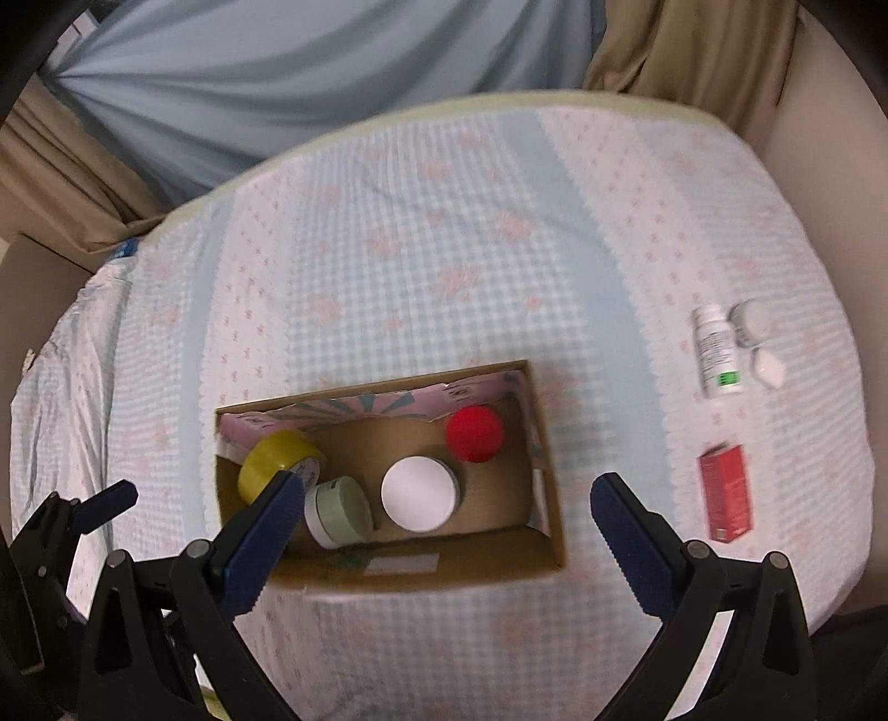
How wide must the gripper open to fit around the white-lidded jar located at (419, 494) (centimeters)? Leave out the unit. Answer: 6.7
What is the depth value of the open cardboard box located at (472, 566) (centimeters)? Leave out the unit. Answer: 24.7
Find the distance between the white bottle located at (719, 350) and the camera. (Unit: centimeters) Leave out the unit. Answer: 27.7
